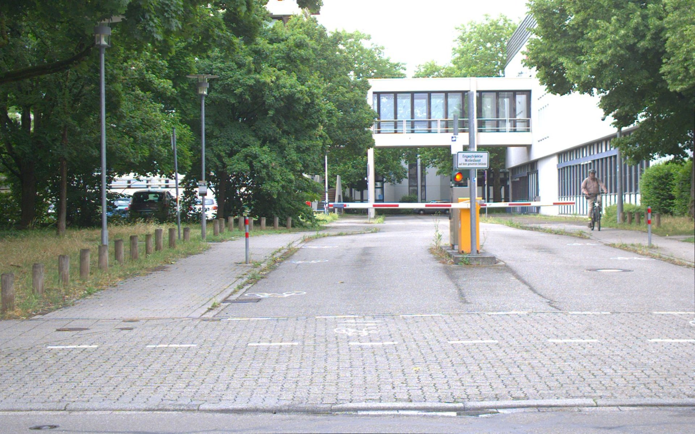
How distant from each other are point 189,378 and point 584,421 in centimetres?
351

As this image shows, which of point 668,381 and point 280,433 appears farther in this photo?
point 668,381

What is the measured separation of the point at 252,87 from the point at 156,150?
4.40 metres

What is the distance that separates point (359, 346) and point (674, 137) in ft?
93.4

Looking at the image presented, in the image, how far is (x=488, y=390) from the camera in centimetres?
1000

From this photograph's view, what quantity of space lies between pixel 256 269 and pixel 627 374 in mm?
12170

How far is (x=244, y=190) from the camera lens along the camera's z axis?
4663cm

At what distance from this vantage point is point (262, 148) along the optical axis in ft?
137

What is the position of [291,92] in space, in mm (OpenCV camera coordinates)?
(-1809, -4060, 42061)

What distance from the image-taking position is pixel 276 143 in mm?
44066

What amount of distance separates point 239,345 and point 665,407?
185 inches

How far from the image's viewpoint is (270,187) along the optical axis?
45793 millimetres

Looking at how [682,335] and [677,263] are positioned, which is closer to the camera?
[682,335]

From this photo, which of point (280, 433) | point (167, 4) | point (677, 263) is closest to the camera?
point (280, 433)

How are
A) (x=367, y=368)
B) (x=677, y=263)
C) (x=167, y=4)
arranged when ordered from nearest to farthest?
(x=367, y=368)
(x=167, y=4)
(x=677, y=263)

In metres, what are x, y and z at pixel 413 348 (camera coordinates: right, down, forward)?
(0.67, 1.33, 12.21)

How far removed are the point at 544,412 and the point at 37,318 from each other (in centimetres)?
785

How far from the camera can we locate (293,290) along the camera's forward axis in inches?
732

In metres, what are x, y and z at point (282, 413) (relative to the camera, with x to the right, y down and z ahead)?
(-0.47, 1.50, 9.30)

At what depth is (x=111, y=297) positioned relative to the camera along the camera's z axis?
56.8ft

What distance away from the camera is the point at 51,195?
49.4m

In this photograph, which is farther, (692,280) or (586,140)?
(586,140)

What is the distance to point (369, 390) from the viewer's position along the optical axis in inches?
397
